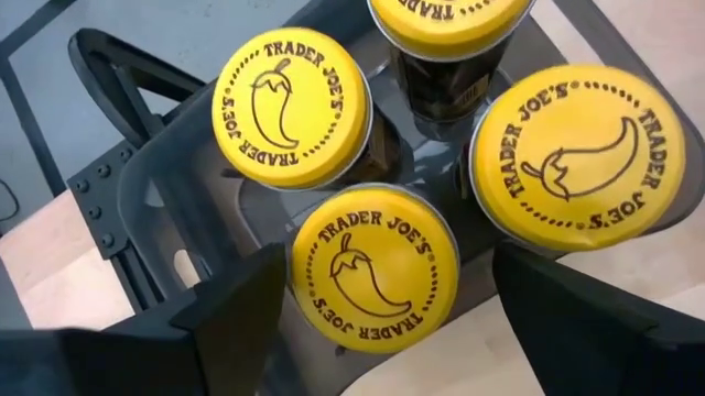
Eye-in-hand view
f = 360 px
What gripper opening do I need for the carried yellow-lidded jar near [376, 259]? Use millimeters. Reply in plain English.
The carried yellow-lidded jar near [376, 259] measures 46 millimeters across.
